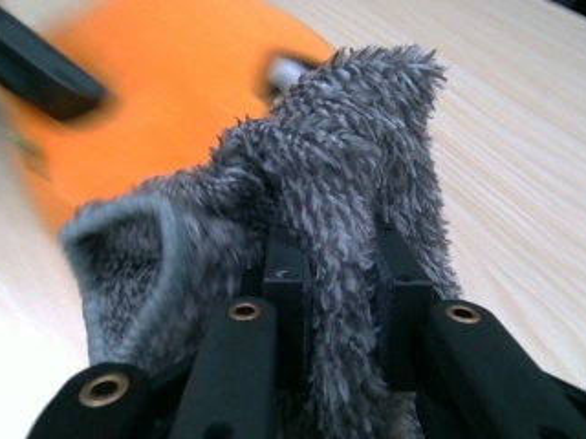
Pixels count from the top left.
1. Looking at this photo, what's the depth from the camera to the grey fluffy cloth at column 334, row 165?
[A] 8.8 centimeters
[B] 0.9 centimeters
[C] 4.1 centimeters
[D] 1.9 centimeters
A
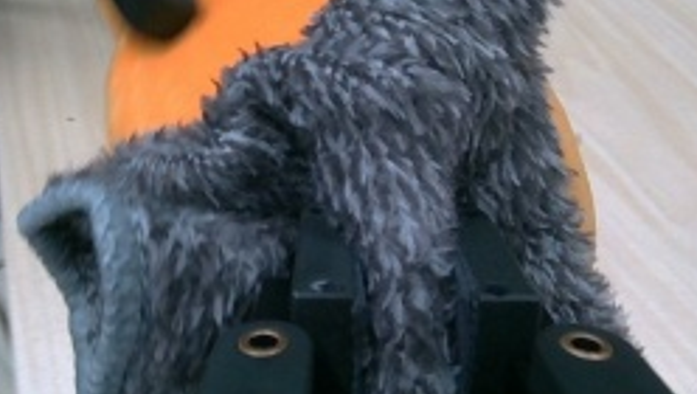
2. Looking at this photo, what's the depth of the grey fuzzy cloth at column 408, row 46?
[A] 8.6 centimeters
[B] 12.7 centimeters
A
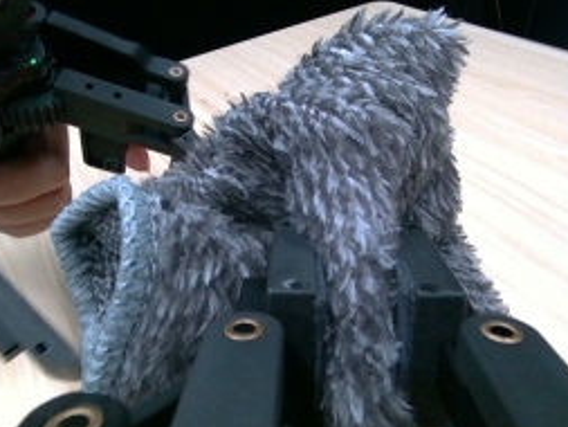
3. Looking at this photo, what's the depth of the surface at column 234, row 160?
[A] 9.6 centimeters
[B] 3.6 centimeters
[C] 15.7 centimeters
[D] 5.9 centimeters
A
